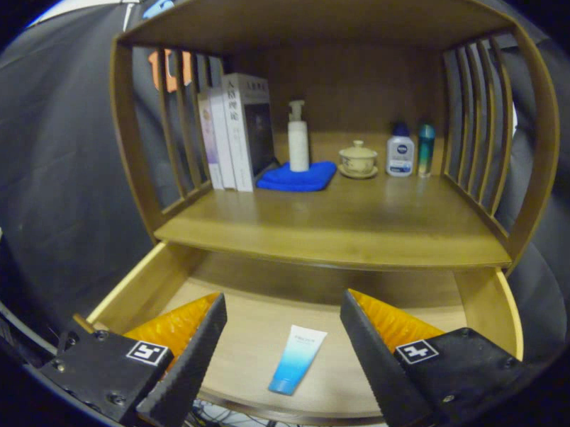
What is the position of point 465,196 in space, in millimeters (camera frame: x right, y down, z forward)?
(333, -32, 322)

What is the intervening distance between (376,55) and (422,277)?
537 millimetres

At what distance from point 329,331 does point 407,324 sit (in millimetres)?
224

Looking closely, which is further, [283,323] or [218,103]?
[218,103]

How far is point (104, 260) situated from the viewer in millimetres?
916

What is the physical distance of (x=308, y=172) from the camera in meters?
0.473

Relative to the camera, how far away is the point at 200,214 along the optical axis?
15.38 inches

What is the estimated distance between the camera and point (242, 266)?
16.49 inches

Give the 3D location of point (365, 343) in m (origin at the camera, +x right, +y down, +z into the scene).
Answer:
(0.041, 0.077, 0.093)

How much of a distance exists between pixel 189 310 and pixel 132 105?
1.143ft

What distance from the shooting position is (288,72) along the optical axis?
16.97 inches

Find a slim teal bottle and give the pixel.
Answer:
(426, 150)

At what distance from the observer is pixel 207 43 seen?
1.061 feet

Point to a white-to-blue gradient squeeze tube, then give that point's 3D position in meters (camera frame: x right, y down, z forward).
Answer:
(297, 359), at (0.016, 0.218, 0.236)

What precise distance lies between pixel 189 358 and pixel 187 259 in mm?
353

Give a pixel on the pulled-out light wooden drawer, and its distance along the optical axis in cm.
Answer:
(149, 280), 29.6 cm

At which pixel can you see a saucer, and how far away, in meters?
[359,176], 0.469 meters

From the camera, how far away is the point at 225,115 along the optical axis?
15.13 inches

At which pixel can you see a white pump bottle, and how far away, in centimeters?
(298, 137), 47.2 centimeters

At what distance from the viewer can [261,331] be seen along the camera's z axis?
28.6 cm

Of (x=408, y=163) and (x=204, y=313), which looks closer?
(x=204, y=313)

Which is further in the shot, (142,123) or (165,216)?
(142,123)

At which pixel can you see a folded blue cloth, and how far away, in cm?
(297, 176), 45.5 cm
